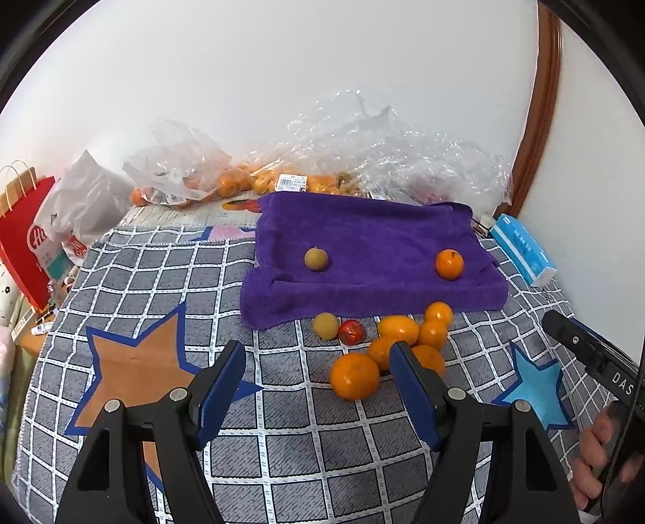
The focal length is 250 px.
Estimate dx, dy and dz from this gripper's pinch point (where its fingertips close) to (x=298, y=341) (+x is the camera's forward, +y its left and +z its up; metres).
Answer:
(0.093, 0.017, -0.022)

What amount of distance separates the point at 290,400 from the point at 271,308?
85 millimetres

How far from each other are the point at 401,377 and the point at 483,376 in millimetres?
201

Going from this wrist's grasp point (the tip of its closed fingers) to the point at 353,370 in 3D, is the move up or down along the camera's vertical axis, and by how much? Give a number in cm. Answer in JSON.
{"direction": "down", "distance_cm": 3.5}

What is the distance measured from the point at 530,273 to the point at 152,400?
1.882ft

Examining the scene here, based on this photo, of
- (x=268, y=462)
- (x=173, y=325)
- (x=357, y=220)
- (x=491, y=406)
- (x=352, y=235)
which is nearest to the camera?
(x=491, y=406)

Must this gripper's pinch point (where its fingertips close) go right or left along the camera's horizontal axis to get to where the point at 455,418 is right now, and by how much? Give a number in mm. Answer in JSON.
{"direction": "right", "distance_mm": 42}

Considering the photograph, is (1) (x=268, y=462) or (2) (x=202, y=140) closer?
(1) (x=268, y=462)

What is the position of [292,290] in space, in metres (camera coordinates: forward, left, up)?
(0.224, 0.023, -0.009)

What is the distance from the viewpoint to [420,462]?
14.3 cm

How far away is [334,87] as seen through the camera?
1.244 ft

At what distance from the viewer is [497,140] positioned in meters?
0.459

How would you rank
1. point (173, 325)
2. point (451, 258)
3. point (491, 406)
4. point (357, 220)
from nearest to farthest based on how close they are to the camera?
point (491, 406)
point (173, 325)
point (451, 258)
point (357, 220)

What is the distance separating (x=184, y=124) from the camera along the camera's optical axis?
0.252m

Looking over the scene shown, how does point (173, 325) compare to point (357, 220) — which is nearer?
point (173, 325)

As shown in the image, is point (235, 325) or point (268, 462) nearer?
point (268, 462)

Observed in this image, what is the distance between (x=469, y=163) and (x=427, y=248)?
0.173 meters

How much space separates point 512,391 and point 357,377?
19.4 centimetres

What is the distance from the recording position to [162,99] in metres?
0.329

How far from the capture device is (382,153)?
40.9cm

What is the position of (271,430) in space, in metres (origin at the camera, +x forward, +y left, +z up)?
(0.157, 0.034, -0.112)

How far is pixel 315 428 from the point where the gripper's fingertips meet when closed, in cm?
8.4

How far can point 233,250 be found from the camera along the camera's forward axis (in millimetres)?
302

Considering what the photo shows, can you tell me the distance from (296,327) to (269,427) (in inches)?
4.02

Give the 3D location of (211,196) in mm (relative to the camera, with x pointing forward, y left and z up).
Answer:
(394, 190, 147)

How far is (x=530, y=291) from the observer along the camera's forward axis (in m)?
0.326

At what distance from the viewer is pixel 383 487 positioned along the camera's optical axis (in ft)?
0.424
